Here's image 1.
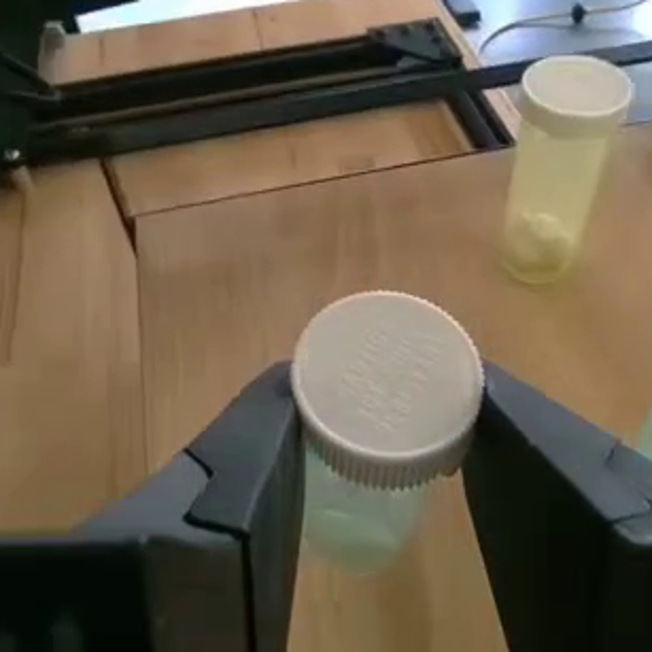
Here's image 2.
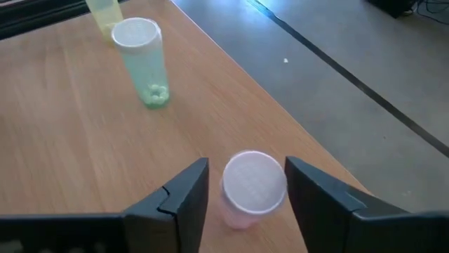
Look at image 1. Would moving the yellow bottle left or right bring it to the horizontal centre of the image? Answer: left
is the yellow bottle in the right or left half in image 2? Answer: left
